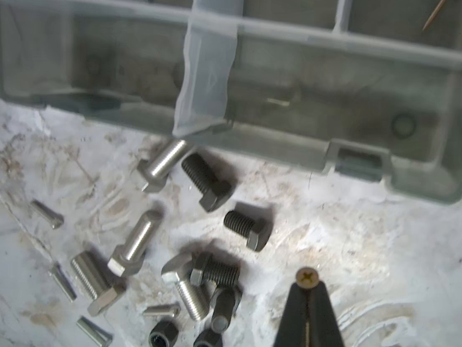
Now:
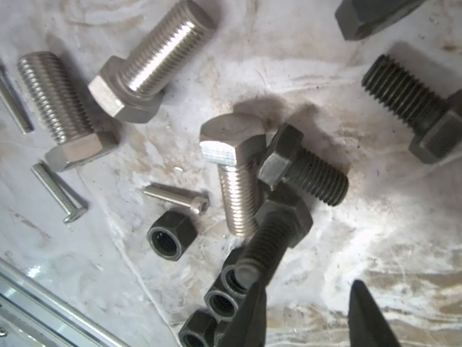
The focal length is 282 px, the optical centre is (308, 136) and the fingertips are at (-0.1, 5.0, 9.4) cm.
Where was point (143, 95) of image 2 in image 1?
[134, 259]
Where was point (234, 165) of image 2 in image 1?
[180, 280]
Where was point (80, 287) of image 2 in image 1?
out of view
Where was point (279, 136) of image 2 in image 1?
[197, 259]
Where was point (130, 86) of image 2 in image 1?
[127, 257]
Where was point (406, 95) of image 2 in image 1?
[241, 225]
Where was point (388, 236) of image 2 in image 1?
[271, 293]
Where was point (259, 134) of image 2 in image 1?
[190, 260]
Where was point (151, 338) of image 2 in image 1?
out of view
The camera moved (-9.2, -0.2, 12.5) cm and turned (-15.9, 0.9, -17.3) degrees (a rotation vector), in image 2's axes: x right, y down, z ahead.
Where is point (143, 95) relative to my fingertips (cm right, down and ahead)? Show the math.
In image 1: (134, 259)
Lens distortion: small, but non-square pixels can throw off triangulation
Estimated depth: about 11.2 cm
Right of the camera = (x - centre x) * depth / focal length = (143 - 308) * 11.2 / 282 = -6.6 cm
Down from the camera = (y - centre y) * depth / focal length = (95 - 136) * 11.2 / 282 = -1.6 cm
Offset = (right, down, depth) - fingertips = (-6.6, -1.6, 11.2) - (-0.1, 5.0, 9.4) = (-6.5, -6.6, 1.8) cm
If I closed now, would that point be between the fingertips? no
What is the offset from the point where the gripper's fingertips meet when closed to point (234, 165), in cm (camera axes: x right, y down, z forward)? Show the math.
In image 1: (180, 280)
Lens distortion: small
With the camera's turn undone = (180, 280) rotated by (15.9, -0.9, 17.3) degrees = (161, 153)
Shift in x = 161 - 234 = -73 px
Pixels from centre = 161 - 308 = -147 px
Depth = (focal length * move right - pixels from centre * move ahead) / shift = (282 * (-9.2) - (-147) * 12.5) / (-73) = (-2594.4 - (-1837.5)) / (-73) = -756.9 / (-73) = 10.4 cm
Right of the camera = (x - centre x) * depth / focal length = (234 - 308) * 10.4 / 282 = -2.7 cm
Down from the camera = (y - centre y) * depth / focal length = (165 - 136) * 10.4 / 282 = 1.1 cm
Offset = (right, down, depth) - fingertips = (-2.7, 1.1, 10.4) - (-0.1, 5.0, 9.4) = (-2.6, -3.9, 1.0) cm
If I closed now, would that point be between the fingertips? no
